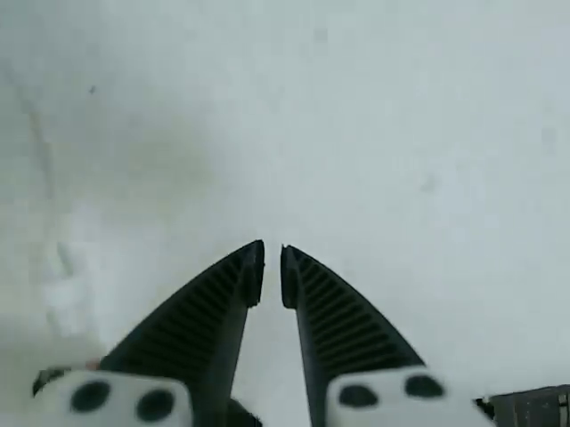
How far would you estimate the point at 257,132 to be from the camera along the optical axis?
0.185m

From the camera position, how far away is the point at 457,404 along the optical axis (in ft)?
0.242

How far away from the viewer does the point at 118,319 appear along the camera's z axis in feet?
0.731

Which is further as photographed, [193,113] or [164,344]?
[193,113]

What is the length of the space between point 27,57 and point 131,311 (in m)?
0.133

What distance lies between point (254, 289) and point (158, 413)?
0.182 ft

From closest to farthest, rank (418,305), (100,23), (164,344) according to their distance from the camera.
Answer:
(164,344), (100,23), (418,305)

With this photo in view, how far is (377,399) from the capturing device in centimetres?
7.5

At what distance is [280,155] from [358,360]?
121 millimetres

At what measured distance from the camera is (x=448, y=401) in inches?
2.92

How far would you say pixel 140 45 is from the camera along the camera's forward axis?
0.550 feet

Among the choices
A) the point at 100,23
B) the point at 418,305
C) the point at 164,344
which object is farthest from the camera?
the point at 418,305

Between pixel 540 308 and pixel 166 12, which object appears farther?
pixel 540 308

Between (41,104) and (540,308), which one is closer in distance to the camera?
(41,104)

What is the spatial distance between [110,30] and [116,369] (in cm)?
14.0

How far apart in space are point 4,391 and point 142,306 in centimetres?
11.0

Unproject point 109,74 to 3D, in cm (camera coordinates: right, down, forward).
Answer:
(-7.8, -6.0, 17.2)

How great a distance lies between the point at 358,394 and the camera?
7.7 centimetres

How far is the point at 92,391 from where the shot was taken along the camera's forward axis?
0.237ft

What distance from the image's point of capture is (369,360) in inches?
3.37

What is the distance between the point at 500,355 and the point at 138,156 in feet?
0.775

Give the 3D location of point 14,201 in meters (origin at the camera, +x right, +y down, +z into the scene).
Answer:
(-0.133, -0.006, 0.192)

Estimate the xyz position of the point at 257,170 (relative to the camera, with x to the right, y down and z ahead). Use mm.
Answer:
(-17, -21, 192)
